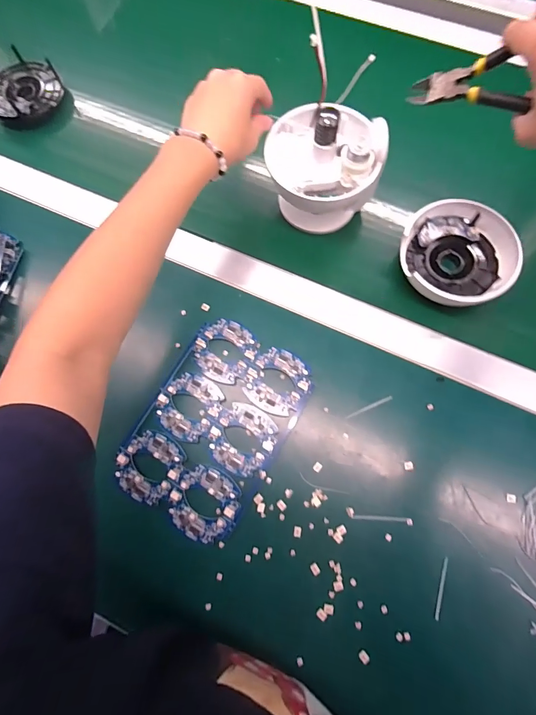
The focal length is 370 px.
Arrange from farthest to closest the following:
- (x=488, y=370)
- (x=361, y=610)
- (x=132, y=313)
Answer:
(x=488, y=370), (x=361, y=610), (x=132, y=313)

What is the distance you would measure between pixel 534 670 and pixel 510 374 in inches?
10.66

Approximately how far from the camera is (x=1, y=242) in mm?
421

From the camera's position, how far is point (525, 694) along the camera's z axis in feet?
1.025

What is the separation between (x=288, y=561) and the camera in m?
0.344

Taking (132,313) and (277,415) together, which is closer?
(132,313)

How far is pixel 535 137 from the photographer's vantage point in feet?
0.847

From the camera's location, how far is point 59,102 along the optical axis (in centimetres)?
49.7

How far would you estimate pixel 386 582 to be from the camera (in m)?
0.338

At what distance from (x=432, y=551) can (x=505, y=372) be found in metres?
0.209

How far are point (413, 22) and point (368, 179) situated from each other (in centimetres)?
32.3

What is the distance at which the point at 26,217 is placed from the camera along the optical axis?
1.795 feet

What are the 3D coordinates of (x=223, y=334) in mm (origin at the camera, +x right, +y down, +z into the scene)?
(-48, -25, 395)

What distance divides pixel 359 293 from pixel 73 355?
35.8cm

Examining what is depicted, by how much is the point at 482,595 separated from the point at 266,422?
249mm

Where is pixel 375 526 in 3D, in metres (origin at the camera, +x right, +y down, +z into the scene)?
(0.103, 0.162, 0.349)

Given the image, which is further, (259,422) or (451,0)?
(451,0)

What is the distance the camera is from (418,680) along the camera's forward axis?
1.026 ft

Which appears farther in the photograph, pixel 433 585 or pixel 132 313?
pixel 433 585

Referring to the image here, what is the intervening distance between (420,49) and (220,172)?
1.356 ft

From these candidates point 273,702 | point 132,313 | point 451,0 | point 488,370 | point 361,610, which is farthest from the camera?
point 451,0

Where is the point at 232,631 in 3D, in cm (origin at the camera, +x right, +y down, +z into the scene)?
(-3.2, 24.9, 33.3)

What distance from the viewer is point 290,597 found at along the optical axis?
0.337m
